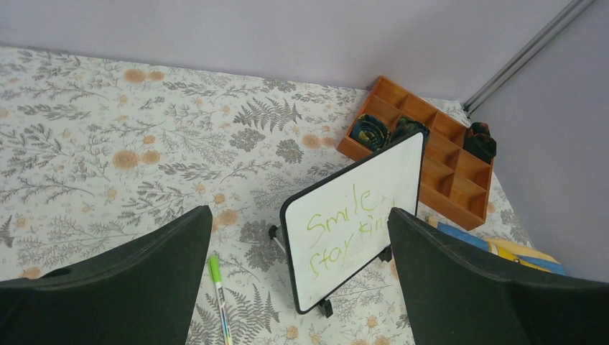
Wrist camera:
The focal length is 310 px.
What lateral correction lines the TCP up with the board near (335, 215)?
4.2 cm to the right
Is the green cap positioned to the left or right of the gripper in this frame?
left
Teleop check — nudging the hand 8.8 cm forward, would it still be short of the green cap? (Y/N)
Y
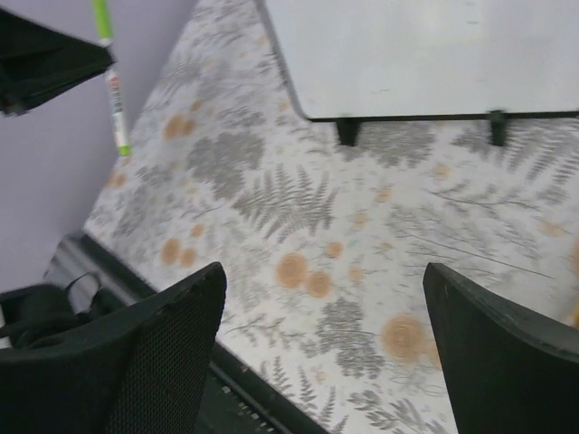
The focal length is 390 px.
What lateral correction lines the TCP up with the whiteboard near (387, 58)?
5.4 cm to the right
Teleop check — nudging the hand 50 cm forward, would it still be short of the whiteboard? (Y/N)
N
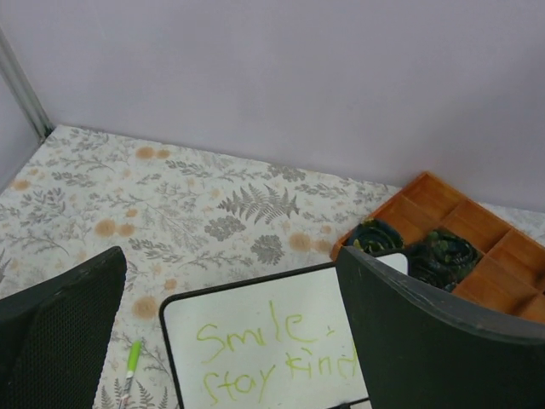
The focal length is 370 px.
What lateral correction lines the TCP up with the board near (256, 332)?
2.6 cm to the right
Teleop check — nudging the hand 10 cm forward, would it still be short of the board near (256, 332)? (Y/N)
N
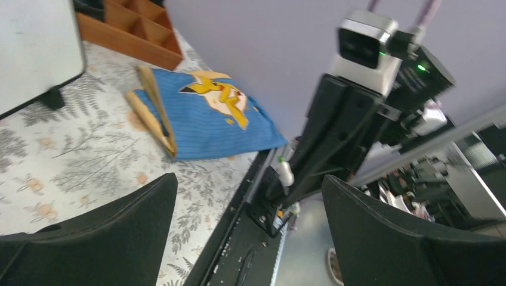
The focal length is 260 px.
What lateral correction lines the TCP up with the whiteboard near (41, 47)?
26.3 cm to the left
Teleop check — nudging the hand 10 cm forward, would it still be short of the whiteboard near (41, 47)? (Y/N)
Y
